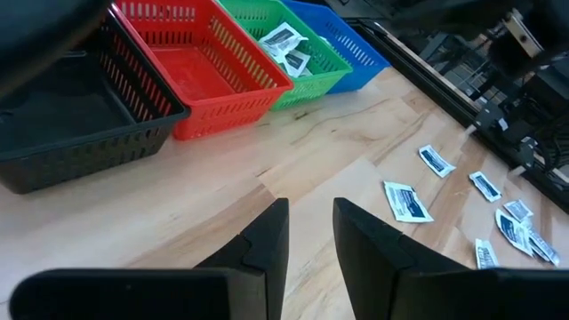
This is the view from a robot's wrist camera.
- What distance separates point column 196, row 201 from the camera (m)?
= 0.21
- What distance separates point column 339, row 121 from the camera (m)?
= 0.37
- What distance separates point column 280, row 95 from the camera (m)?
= 0.29
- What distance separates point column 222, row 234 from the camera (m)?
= 0.21
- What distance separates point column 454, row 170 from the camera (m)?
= 0.42
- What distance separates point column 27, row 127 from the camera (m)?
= 0.19
